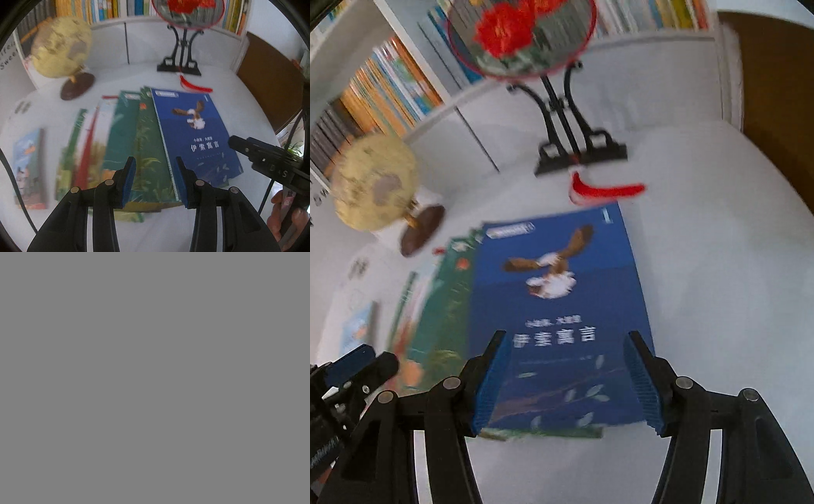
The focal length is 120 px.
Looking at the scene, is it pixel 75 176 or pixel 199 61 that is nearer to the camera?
pixel 75 176

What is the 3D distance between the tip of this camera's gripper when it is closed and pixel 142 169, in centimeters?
4.6

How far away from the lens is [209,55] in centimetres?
39.1

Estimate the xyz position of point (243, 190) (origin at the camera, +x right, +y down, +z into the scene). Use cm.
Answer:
(19.0, 12.9, 17.2)

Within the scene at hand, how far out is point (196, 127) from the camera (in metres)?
0.227

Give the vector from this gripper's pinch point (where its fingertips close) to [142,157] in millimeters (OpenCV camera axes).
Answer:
(-17, 8, 46)

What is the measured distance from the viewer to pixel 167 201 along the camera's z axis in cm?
15.0

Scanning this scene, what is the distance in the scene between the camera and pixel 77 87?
0.998 ft

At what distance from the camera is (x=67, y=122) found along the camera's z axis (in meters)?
0.252

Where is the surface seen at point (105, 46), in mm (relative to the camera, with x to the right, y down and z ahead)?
(-169, -293, 322)

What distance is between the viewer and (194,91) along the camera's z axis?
321 mm

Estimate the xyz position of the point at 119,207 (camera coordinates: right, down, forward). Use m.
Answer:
(-0.022, 0.051, 0.064)

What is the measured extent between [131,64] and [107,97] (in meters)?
0.228

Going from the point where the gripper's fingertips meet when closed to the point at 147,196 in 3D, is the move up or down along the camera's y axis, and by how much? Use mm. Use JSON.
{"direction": "down", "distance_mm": 59}

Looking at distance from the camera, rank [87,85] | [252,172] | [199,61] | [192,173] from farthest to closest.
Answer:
[199,61], [87,85], [252,172], [192,173]

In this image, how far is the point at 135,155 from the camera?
18.1 centimetres

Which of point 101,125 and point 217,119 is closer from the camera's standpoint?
point 101,125

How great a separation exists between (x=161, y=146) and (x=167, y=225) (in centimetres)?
13.7

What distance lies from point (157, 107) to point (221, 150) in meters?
0.157

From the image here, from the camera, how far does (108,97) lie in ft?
0.847

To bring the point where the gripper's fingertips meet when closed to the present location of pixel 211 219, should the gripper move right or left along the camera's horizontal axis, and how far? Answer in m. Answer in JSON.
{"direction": "right", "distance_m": 0.029}

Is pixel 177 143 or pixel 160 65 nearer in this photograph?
pixel 177 143

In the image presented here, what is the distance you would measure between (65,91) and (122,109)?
25.0 centimetres

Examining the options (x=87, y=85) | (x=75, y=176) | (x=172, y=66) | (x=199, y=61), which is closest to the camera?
(x=75, y=176)

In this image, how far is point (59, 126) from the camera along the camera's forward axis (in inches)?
9.65

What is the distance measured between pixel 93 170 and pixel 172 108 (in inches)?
7.35

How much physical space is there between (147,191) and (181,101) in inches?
7.66
